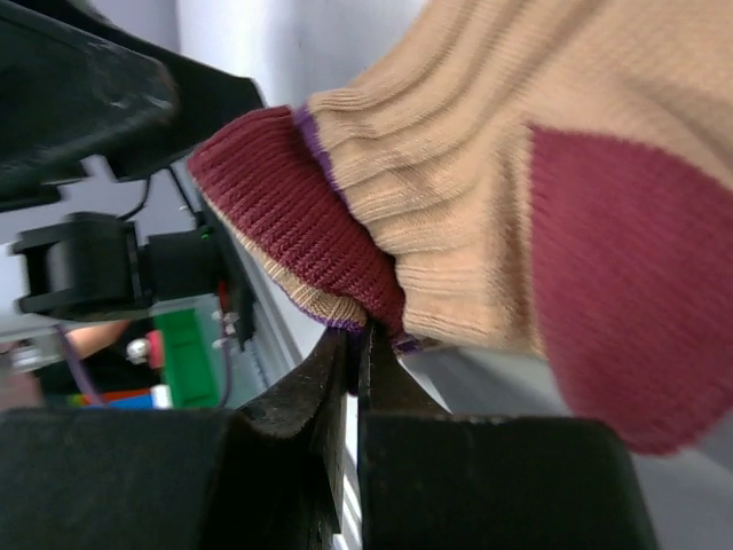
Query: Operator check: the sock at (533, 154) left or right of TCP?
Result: right
